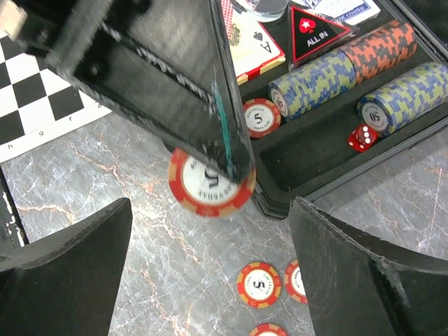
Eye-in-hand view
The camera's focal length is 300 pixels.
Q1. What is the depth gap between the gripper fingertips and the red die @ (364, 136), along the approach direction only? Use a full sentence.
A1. Counting only the direction the gripper points, the red die @ (364, 136) is ahead of the jaw tips by 0.105 m.

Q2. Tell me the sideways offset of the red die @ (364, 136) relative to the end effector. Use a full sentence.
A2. The sideways correction needed to align the end effector with the red die @ (364, 136) is 0.132 m right.

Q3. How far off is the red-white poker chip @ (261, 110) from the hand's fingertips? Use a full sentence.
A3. The distance from the fingertips to the red-white poker chip @ (261, 110) is 0.154 m.

